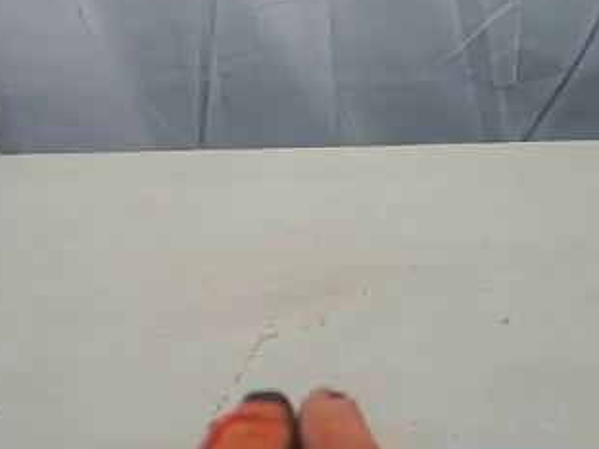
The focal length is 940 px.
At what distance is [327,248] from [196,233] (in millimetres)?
90

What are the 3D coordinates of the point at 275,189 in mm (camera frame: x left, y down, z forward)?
(17, -25, 668)

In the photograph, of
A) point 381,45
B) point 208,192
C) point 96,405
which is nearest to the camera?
point 96,405

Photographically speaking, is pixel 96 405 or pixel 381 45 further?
pixel 381 45

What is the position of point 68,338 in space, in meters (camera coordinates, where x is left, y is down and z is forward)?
(0.127, 0.062, 0.518)

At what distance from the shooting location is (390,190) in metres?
0.653

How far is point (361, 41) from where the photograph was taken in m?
0.810

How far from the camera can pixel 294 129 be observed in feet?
2.791

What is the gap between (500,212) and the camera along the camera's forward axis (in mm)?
613

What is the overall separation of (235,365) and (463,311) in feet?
0.420

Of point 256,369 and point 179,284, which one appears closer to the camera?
point 256,369

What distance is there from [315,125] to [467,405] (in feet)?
1.454

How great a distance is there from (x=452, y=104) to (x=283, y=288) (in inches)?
13.59

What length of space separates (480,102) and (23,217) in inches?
15.90

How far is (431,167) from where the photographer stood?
0.679 m

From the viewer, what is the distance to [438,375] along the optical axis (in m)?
0.466

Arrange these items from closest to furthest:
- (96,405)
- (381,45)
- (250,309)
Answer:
(96,405) → (250,309) → (381,45)

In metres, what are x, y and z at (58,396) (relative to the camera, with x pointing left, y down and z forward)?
(0.120, 0.086, 0.474)

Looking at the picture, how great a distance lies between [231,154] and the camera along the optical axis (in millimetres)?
729

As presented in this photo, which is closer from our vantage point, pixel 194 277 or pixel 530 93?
pixel 194 277

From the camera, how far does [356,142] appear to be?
33.57 inches

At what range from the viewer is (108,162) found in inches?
28.65

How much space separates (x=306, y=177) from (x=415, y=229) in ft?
0.367
